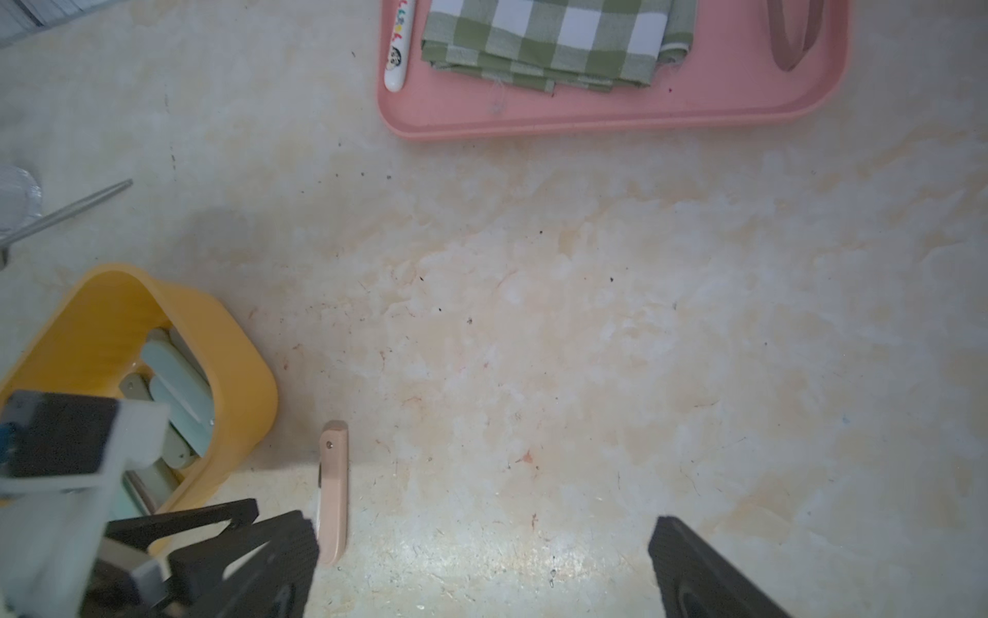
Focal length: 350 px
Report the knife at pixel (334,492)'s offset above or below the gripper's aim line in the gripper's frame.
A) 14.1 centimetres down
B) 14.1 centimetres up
A
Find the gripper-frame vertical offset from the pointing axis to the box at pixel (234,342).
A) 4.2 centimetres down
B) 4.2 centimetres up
A
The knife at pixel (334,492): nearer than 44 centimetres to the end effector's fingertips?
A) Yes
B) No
A
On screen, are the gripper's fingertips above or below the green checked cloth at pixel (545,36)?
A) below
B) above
A
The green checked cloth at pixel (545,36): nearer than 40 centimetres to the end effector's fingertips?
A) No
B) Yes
B
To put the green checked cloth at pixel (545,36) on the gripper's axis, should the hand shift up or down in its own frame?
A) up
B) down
A
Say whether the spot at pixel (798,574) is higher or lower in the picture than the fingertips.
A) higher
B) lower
B
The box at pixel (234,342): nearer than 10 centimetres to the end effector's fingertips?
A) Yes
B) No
B
